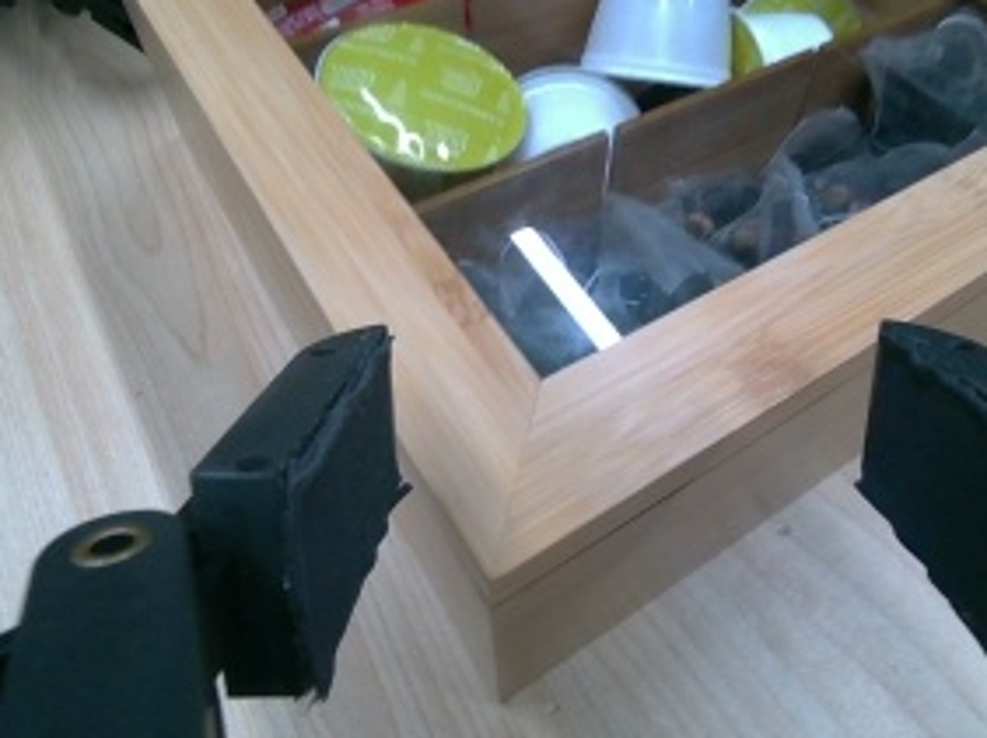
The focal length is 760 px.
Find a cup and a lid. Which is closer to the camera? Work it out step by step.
Cup: pixel (663, 19), depth ≈ 21.7 cm
Lid: pixel (425, 96), depth ≈ 19.0 cm
Depths: 19.0 < 21.7
Closer to the camera: lid
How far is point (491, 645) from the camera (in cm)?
13.1
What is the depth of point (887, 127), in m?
0.212
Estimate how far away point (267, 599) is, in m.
0.065
